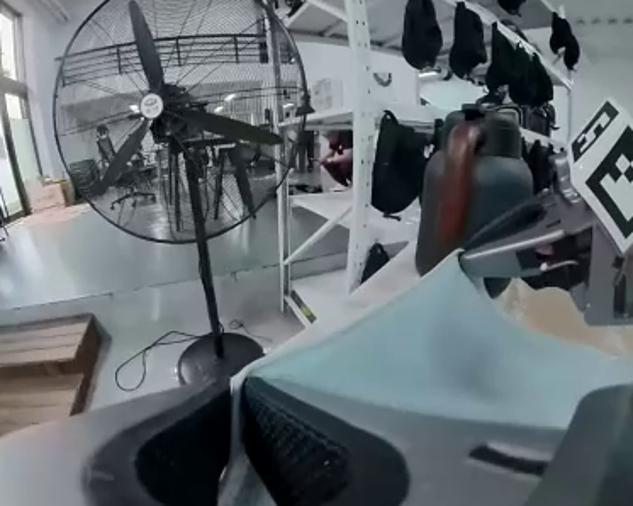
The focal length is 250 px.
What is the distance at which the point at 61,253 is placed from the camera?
56.77 inches

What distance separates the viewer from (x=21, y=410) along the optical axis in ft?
1.546

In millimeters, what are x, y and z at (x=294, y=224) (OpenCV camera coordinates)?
(-114, -150, 1375)

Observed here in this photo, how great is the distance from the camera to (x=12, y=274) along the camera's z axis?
1045mm

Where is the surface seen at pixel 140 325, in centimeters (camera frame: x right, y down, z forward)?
(-96.6, 42.4, 117.9)

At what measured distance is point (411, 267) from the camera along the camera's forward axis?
0.400 m

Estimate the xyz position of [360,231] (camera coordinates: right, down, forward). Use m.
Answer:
(0.131, -0.062, 0.787)

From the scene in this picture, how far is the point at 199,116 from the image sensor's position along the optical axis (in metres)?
0.586

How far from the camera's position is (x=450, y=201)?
0.251 metres

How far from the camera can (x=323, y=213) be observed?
1.005 metres

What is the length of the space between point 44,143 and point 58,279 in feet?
14.226

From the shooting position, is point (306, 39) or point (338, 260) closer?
point (306, 39)

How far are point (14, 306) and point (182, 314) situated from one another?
103.8 centimetres

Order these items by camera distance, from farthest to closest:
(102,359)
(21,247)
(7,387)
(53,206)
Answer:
(53,206)
(21,247)
(102,359)
(7,387)

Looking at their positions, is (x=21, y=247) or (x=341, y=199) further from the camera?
(x=21, y=247)

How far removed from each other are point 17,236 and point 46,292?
83.62 inches

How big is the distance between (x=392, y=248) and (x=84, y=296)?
1.478 meters

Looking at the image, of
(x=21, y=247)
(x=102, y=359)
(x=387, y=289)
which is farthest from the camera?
(x=21, y=247)

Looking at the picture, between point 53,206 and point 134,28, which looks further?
point 53,206

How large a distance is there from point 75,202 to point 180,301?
12.888 ft

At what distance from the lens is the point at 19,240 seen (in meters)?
1.621

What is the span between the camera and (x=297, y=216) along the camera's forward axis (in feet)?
4.502

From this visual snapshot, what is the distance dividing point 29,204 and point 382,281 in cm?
544.4
